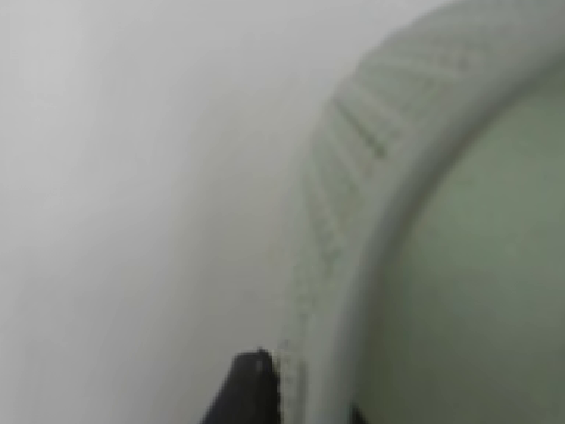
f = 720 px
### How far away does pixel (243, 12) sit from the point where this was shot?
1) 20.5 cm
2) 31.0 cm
1

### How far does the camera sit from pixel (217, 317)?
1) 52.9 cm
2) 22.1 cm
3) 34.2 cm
2

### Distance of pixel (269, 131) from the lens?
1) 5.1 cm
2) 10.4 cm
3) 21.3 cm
3

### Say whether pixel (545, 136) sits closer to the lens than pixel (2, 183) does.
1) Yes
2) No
1

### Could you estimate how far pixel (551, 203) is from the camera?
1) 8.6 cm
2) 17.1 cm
2

